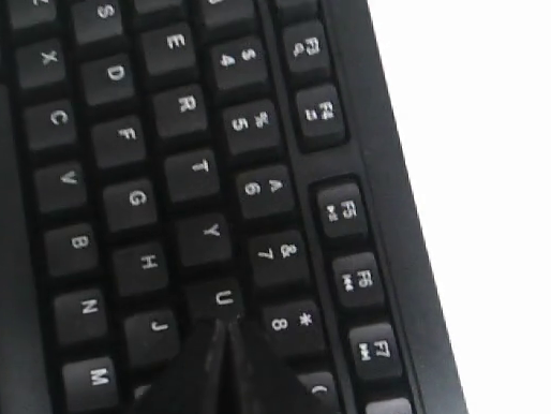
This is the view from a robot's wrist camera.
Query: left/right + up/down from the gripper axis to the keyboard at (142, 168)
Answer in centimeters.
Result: Left 2.3 cm and up 3.9 cm.
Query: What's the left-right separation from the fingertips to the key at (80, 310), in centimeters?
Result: Left 3.9 cm.
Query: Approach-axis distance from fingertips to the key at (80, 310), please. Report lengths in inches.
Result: 1.2 in.
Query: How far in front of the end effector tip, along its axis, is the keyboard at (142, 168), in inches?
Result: 1.9 in.
